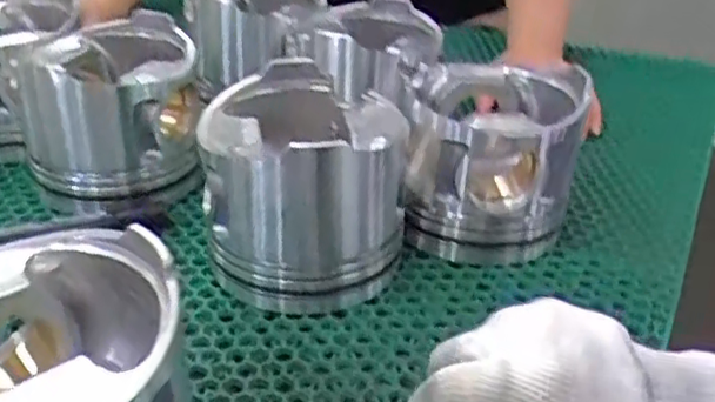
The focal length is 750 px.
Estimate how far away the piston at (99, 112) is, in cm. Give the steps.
Endpoints: (109, 22), (109, 211)
Real span ≈ 12.6 cm
Span in pixels = 211 - 22 = 189 px
Distance = focal length * real span / span in pixels = 750 * 12.6 / 189 = 50.0 cm
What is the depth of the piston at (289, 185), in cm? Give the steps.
Endpoints: (302, 57), (302, 313)
Real span ≈ 14.5 cm
Span in pixels = 313 - 57 = 256 px
Distance = focal length * real span / span in pixels = 750 * 14.5 / 256 = 42.5 cm
